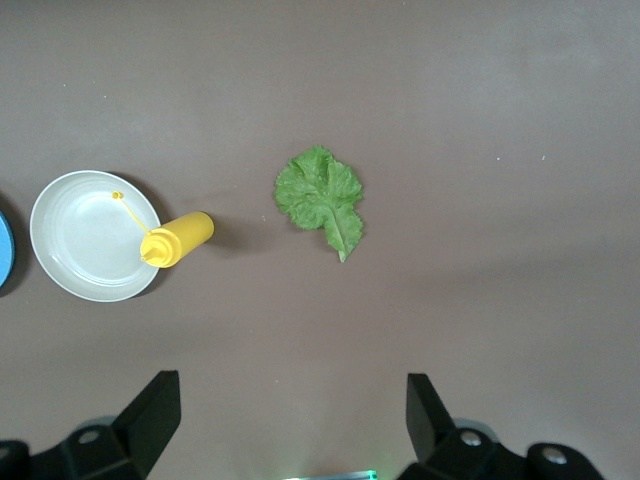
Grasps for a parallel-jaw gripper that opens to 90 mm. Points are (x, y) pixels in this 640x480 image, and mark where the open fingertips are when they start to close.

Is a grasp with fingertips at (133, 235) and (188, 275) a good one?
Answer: Yes

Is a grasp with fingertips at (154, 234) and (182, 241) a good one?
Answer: No

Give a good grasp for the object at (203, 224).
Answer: [[153, 218], [183, 268]]

